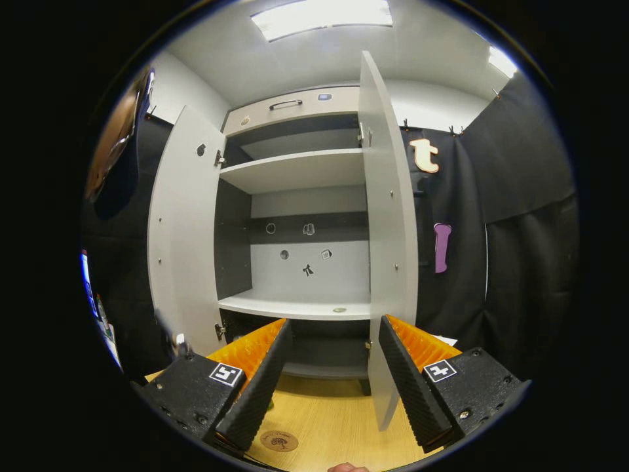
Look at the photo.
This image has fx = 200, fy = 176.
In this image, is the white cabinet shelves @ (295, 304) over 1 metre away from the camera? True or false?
false
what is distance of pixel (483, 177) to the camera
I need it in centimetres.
It's 73.6 centimetres away.
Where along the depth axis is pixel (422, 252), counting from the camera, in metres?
That's 0.842 metres.
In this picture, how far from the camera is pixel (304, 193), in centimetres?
Depth: 77.9 centimetres.
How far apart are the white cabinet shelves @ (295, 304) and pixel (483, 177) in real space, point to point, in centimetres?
roughly 120.1 centimetres
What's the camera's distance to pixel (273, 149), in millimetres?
About 693 millimetres from the camera.
